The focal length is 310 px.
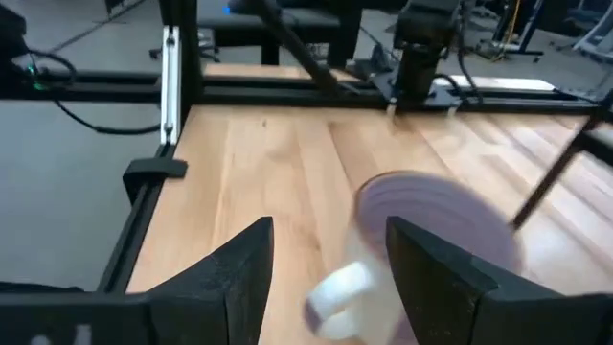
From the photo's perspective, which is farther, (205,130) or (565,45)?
(565,45)

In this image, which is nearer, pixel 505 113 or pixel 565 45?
pixel 505 113

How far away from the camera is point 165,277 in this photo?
22.8 centimetres

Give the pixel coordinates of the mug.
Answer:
(432, 225)

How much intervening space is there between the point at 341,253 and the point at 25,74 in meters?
0.48

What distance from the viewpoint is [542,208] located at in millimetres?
342

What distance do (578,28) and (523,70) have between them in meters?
1.13

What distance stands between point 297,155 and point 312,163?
2.3cm

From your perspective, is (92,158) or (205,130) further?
(92,158)

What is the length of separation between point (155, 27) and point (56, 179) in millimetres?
2739

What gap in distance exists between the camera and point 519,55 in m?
3.57

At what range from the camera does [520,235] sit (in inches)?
12.08

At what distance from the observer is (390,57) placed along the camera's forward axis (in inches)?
23.39

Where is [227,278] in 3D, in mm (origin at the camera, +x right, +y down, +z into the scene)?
(-16, 21, 63)

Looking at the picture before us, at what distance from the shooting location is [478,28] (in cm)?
398.6

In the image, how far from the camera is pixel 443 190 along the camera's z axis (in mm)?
186

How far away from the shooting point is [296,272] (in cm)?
24.5

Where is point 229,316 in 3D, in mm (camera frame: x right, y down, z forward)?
(-15, 28, 60)
